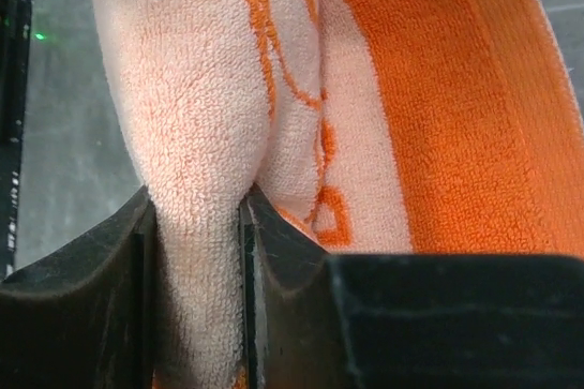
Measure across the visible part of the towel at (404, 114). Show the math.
Real size ~ 12.8 cm
Edge pixels: (132, 160), (570, 87)
Size in the image = sqrt((570 - 132)**2 + (160 - 87)**2) = 444 px
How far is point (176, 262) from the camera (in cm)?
11.1
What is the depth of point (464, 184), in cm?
14.6
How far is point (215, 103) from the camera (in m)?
0.119
